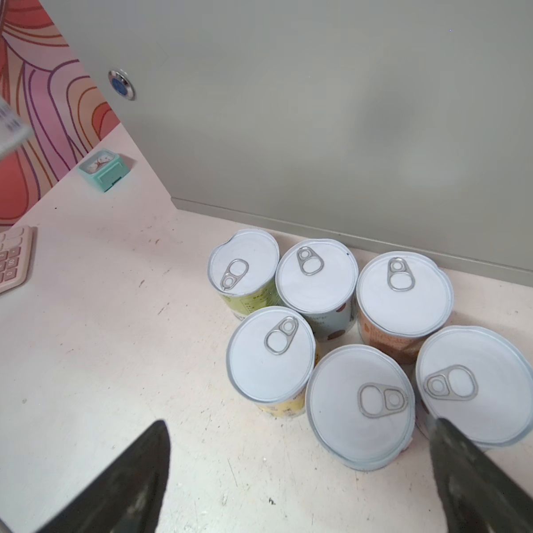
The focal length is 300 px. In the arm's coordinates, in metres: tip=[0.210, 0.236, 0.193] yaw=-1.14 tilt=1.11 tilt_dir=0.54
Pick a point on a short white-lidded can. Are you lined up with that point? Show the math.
Short white-lidded can: at (316, 271)
Spot straight below the gripper: (338, 473)
Gap right in the picture ≈ -0.001 m
Gap up in the picture ≈ 0.140 m
Picture right, in the arm's axes = (cos(yaw), sin(yaw)) = (cos(-1.14), sin(-1.14)) = (0.418, -0.909)
Picture up, in the arm's axes = (-sin(yaw), cos(yaw)) = (0.909, 0.418)
Move = gap right · picture right + gap up · picture up = -0.001 · (0.418, -0.909) + 0.140 · (0.909, 0.418) = (0.127, 0.059) m
New position = tip + move = (0.210, 0.236) + (0.127, 0.059) = (0.337, 0.295) m
Distance to move = √(0.127² + 0.059²) = 0.140 m
Lined up (within 0.02 m)? 0.140 ≥ 0.02, so no
